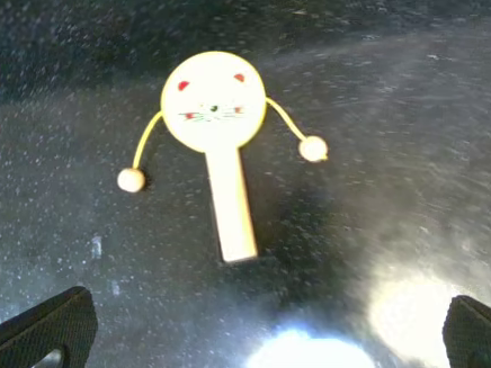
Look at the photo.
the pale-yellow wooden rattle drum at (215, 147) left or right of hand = Left.
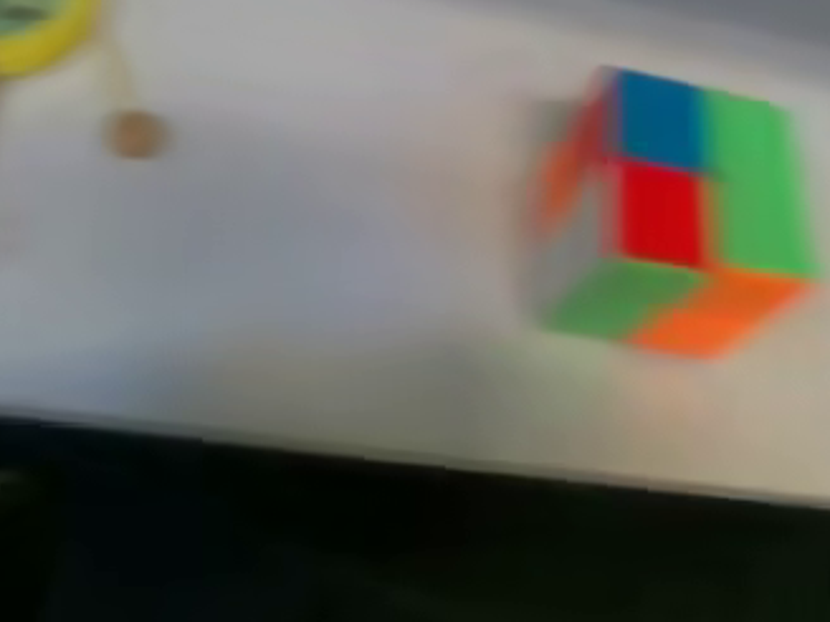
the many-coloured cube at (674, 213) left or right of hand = Right.
